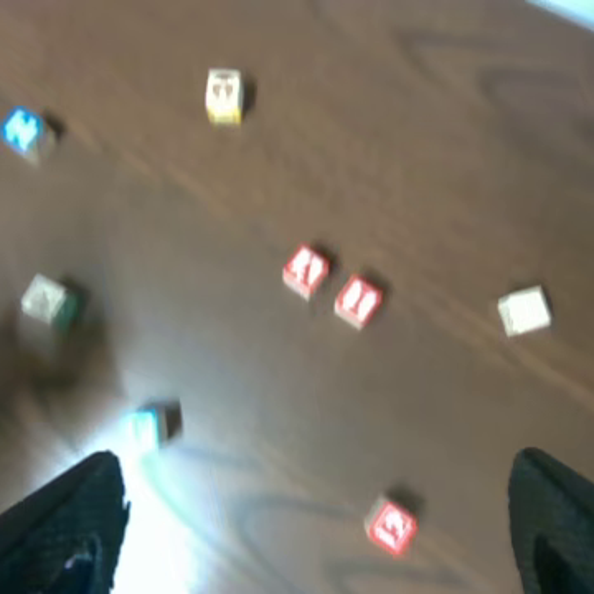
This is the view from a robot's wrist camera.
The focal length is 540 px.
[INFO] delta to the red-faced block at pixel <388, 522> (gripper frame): right by 6 cm, then down by 27 cm, then forward by 24 cm
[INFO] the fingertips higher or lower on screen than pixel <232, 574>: higher
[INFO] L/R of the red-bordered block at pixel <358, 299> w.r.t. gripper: right
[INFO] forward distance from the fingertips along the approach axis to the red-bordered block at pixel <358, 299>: 34 cm
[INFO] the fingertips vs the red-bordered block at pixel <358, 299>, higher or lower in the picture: lower
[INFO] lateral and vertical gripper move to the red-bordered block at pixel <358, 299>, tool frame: right by 4 cm, then down by 12 cm
